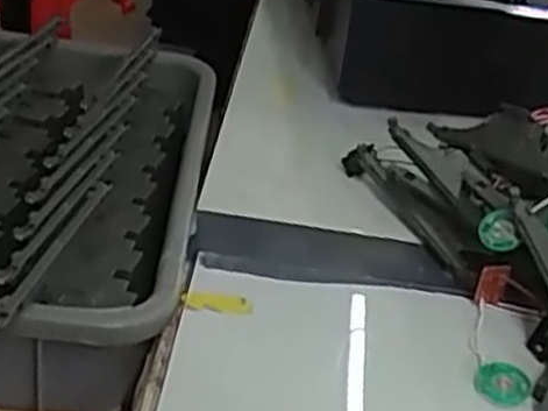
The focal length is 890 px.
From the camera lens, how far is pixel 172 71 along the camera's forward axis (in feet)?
2.509

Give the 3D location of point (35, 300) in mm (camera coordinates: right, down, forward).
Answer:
(-127, 51, 479)

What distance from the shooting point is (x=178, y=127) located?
2.282 feet

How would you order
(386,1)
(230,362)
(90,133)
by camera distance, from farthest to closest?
(386,1) > (90,133) > (230,362)

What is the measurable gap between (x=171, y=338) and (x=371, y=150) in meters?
0.229

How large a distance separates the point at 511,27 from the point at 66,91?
36.3 centimetres

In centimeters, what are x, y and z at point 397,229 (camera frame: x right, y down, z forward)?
(8.5, 1.7, 61.0)

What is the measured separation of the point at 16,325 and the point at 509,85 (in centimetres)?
48.3

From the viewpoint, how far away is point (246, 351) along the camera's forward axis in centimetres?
49.6

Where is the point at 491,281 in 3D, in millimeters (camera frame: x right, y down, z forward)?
(133, 46, 540)

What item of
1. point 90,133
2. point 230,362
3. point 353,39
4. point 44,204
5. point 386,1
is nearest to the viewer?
point 230,362

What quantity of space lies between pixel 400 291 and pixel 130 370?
0.557 feet

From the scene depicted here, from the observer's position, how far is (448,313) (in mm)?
540

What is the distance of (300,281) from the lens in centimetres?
55.1

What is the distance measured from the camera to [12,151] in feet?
2.102

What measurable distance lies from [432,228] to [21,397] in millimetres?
280

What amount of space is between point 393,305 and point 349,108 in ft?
0.904

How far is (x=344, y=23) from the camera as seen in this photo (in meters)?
0.813

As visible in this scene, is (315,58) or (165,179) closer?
(165,179)

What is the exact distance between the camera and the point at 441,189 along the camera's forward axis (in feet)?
1.950

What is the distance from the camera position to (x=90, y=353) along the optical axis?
1.593 ft

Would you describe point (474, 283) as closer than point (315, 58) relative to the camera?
Yes

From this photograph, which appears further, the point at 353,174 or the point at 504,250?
the point at 353,174
